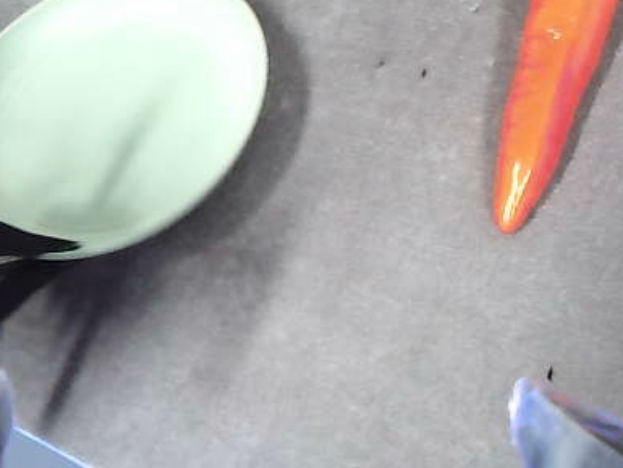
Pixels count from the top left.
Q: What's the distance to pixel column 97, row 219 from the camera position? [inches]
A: 16.0 in.
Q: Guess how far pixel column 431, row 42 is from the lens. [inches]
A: 15.4 in.
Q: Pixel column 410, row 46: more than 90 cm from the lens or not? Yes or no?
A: No.
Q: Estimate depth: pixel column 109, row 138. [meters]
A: 0.424 m.
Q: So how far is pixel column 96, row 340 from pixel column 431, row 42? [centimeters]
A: 23.7 cm.
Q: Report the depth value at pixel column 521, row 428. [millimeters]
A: 109 mm.
